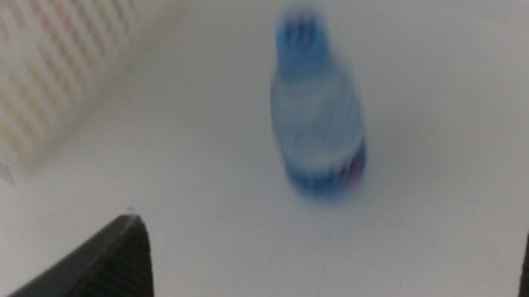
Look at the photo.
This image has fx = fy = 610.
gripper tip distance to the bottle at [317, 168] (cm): 31
